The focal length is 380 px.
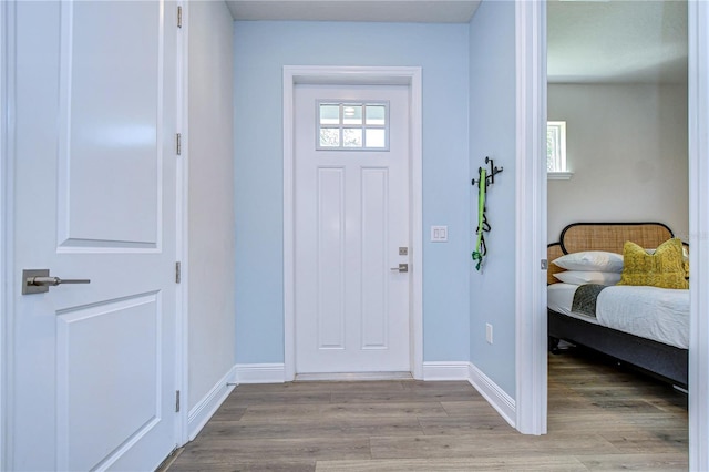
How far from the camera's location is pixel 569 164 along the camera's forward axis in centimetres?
389

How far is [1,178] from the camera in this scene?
3.12ft

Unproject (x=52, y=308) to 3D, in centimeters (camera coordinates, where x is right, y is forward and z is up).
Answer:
(-88, 110, -21)

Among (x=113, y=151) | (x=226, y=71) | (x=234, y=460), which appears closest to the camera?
(x=113, y=151)

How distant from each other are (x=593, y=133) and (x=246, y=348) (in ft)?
12.9

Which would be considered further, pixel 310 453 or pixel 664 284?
pixel 664 284

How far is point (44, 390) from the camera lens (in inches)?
42.2

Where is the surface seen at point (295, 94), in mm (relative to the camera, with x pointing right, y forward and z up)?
(-455, 2916, 1084)

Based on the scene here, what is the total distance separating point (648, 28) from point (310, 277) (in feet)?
11.2

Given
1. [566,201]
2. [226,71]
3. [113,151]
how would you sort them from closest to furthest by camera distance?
[113,151] → [226,71] → [566,201]

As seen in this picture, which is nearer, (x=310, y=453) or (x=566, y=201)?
(x=310, y=453)

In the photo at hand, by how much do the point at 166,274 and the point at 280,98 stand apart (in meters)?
1.62

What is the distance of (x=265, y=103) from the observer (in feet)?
9.12

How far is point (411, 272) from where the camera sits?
2.90 m

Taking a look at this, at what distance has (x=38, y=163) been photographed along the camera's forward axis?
1054mm

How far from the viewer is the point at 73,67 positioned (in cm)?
117

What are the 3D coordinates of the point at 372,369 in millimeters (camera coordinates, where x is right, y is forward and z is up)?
(140, 2912, -1023)

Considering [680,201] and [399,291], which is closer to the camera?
[399,291]

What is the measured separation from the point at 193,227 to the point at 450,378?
204 centimetres

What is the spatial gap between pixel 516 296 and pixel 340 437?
1.18 m

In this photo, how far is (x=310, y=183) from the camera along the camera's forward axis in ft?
9.56

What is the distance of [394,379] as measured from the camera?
2.79 metres

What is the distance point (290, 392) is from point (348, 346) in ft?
1.85
